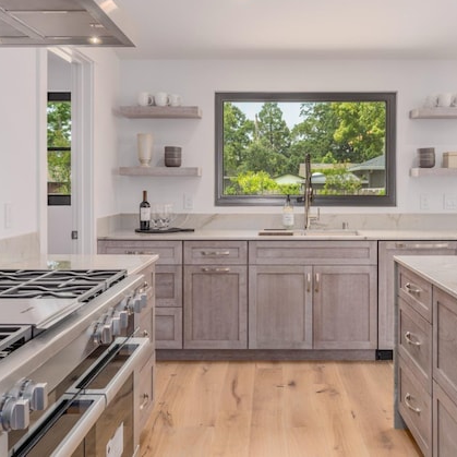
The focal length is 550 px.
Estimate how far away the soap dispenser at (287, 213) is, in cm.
437.1
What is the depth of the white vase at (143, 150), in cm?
430.5
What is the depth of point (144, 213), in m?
4.168
